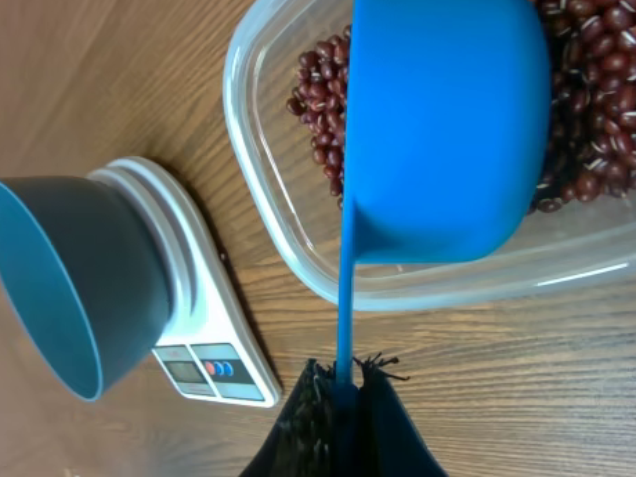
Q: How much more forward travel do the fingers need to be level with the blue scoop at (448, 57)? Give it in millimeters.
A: 35 millimeters
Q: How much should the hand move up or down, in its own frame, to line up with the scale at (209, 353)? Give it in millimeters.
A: down by 174 millimeters
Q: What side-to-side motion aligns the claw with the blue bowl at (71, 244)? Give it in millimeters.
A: left by 168 millimeters
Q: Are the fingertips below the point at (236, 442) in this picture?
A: no
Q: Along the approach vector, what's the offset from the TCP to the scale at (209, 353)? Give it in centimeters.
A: 21.6 centimeters
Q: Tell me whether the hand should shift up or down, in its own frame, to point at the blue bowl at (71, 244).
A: down
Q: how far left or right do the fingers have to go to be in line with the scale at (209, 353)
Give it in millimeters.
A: left by 122 millimeters
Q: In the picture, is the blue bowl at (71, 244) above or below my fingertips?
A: above
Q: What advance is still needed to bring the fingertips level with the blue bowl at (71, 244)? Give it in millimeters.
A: 160 millimeters
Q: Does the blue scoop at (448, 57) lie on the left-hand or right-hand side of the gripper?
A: right
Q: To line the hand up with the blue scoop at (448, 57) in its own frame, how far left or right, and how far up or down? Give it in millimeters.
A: right by 20 millimeters and up by 64 millimeters
